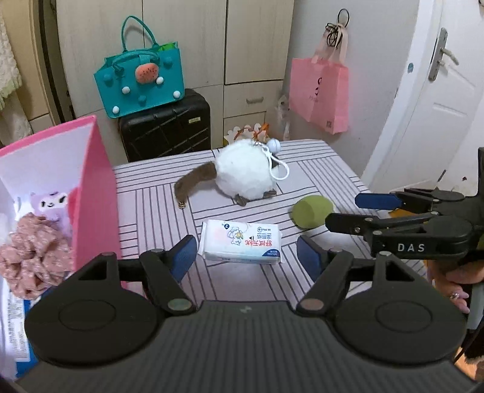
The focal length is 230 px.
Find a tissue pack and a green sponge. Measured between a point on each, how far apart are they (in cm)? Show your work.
Tissue pack: pixel (242, 242), depth ≈ 22.7 cm
Green sponge: pixel (312, 212), depth ≈ 25.0 cm
Offset across the image ≈ 8.4 cm
Depth offset = 25.0 − 22.7 = 2.3 cm
Straight-line distance = √(offset across the image² + depth offset²) = √(8.4² + 2.3²) = 8.7 cm
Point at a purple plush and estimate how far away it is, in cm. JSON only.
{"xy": [53, 206], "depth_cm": 20.3}
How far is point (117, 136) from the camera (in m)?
0.897
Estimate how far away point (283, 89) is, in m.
1.135
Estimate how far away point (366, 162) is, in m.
0.757
